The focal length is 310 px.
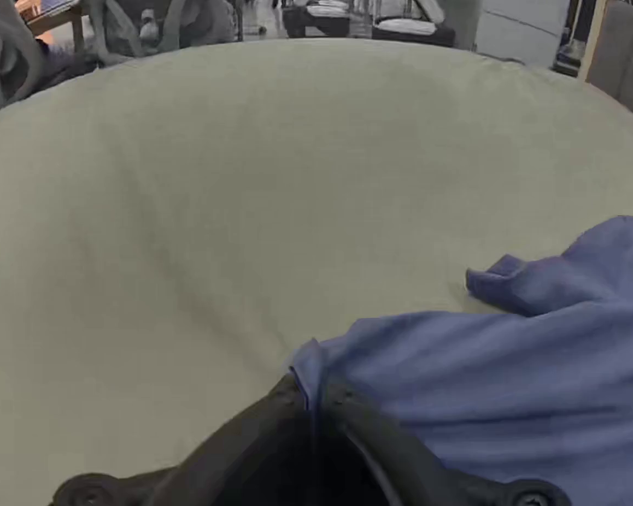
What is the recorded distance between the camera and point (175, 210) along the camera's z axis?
0.193m

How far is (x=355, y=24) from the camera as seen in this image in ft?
9.338

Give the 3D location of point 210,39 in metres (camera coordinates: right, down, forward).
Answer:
(-0.345, -0.697, 0.816)

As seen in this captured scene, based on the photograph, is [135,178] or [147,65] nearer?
[135,178]

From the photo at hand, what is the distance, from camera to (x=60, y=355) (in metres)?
0.120

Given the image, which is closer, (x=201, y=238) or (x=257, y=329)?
(x=257, y=329)

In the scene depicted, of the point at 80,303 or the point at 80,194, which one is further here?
the point at 80,194

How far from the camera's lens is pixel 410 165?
0.235 m

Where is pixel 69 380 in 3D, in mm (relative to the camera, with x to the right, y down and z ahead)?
(-121, 64, 113)

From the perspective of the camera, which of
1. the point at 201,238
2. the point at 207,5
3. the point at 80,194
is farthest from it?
the point at 207,5

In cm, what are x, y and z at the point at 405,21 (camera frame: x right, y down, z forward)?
(75.2, -193.8, 205.5)

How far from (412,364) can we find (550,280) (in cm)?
9.0

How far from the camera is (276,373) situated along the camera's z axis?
0.126 meters

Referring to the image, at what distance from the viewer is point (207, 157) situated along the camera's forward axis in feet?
0.782

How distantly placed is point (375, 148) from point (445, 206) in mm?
84

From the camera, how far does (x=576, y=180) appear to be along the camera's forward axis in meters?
0.243

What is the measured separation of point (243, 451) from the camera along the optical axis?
0.220 ft

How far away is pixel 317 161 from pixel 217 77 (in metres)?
0.289

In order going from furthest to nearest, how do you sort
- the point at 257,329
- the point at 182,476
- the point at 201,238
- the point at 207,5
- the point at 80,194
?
1. the point at 207,5
2. the point at 80,194
3. the point at 201,238
4. the point at 257,329
5. the point at 182,476

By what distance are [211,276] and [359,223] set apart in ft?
0.304

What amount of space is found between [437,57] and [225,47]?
45.4 centimetres

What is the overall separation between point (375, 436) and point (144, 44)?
1042 mm

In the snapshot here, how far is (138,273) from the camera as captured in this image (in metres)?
0.158
